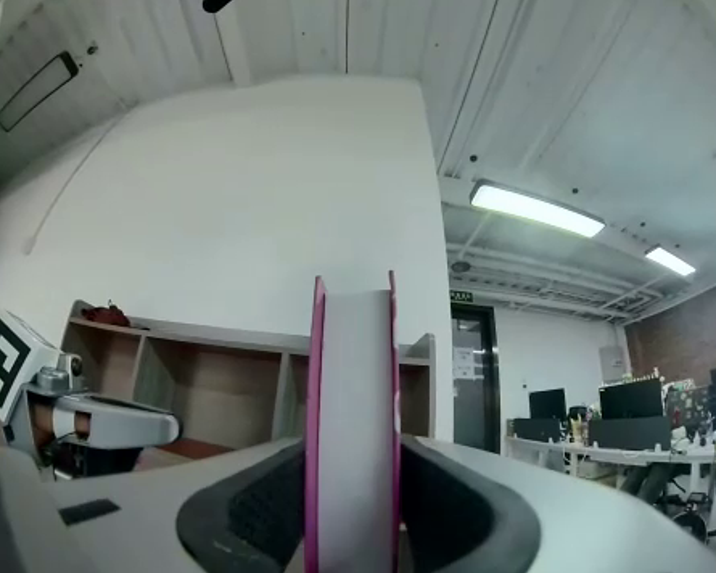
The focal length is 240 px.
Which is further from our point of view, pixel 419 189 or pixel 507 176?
pixel 507 176

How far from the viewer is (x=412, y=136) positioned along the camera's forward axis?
0.917 meters

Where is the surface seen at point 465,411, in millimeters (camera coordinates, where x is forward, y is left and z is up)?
(2939, -1518, -1703)

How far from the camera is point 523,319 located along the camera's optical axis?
338.0cm

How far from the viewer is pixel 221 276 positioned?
59.0cm

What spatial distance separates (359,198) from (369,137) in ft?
1.168

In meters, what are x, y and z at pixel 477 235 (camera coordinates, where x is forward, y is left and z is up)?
(2.329, -1.201, 0.532)

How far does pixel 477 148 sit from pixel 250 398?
6.654 ft

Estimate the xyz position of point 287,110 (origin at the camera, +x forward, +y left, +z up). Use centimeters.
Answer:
(98.5, 31.7, 81.7)

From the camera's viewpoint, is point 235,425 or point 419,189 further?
point 419,189

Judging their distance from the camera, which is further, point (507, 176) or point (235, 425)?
point (507, 176)

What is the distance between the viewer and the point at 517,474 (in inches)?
2.04

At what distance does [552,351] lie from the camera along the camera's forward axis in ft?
10.324

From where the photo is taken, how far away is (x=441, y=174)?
186.6 centimetres

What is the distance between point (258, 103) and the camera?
1024 mm

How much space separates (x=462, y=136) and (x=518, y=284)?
2.435 meters

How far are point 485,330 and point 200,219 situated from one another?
3795 millimetres

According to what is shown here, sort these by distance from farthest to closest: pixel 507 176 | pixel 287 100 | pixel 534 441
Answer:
pixel 534 441, pixel 507 176, pixel 287 100

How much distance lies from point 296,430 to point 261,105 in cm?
136.0

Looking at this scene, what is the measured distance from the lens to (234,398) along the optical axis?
0.460 m

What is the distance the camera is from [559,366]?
3.041m

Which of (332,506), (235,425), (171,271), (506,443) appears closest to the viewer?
(332,506)

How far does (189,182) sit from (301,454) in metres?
1.002
